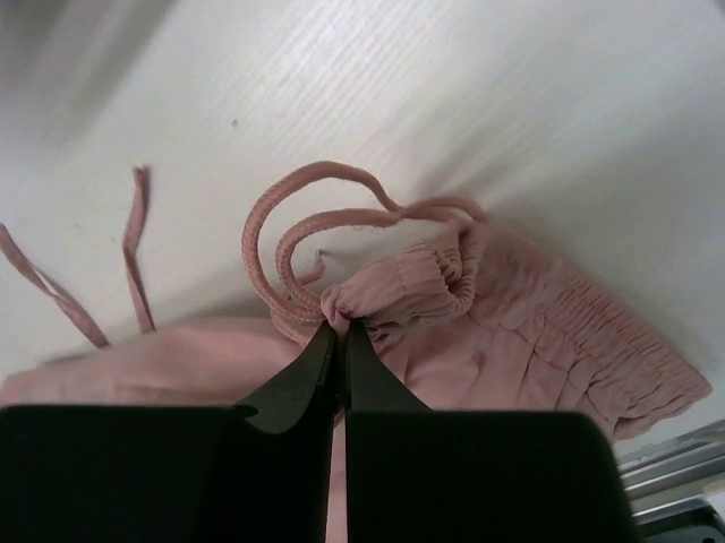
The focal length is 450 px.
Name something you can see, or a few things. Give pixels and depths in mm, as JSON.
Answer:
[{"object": "gathered waistband", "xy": [397, 283], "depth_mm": 144}]

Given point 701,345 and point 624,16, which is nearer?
point 624,16

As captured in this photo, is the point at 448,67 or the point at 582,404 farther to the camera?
the point at 582,404

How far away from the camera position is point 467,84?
0.207m

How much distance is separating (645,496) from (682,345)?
0.121 metres

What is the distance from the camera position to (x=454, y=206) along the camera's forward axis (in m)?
0.231

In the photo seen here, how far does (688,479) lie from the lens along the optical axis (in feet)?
0.898

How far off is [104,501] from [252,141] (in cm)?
23.7

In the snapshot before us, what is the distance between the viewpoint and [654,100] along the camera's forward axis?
0.193 meters

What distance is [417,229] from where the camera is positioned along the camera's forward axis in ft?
0.793

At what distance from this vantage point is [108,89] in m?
0.252

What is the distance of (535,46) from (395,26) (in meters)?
0.064

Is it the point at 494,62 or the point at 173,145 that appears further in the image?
the point at 173,145

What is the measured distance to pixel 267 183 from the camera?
0.252 m

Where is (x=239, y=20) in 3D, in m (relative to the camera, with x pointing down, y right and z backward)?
(-0.129, -0.062, -0.220)

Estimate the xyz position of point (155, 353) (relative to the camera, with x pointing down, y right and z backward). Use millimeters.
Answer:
(50, -137, -293)

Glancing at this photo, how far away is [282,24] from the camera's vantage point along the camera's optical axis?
216mm

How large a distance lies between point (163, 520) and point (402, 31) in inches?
8.75
